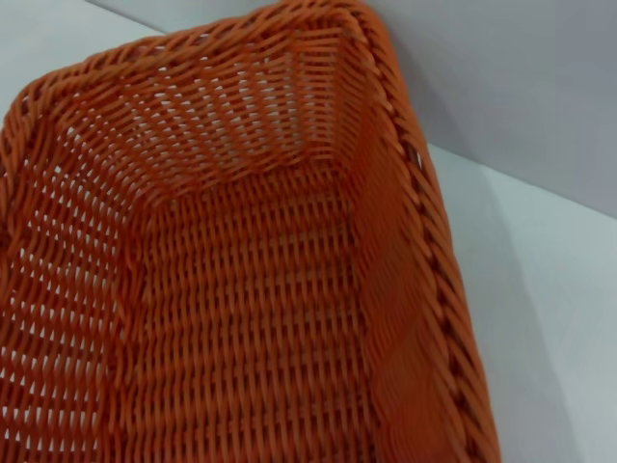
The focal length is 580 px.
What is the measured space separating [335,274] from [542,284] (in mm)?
107

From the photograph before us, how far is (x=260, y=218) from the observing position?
0.357 metres

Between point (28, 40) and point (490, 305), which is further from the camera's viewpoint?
point (28, 40)

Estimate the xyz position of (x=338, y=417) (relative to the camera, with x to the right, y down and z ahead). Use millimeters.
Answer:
(12, 90, 287)

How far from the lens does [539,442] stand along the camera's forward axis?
0.264 m

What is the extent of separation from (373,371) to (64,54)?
373 millimetres

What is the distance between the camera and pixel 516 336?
0.953 ft

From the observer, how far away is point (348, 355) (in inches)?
11.81

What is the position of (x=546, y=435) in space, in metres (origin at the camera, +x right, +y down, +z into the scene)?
(0.104, 0.091, 0.265)

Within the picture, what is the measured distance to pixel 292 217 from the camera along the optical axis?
13.87 inches

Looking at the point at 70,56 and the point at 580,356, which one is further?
the point at 70,56

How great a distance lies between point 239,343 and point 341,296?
0.201 feet

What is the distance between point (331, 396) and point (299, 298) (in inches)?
2.29

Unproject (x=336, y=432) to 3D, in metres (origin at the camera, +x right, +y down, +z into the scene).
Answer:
(0.010, 0.096, 0.282)

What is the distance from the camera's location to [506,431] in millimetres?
270

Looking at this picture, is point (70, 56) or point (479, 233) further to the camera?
point (70, 56)

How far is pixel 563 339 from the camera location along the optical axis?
285 millimetres

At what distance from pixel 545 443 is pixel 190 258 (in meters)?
0.215

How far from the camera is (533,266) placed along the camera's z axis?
30.6 cm

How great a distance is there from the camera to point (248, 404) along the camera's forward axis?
298 millimetres

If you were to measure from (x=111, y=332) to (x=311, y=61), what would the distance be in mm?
188
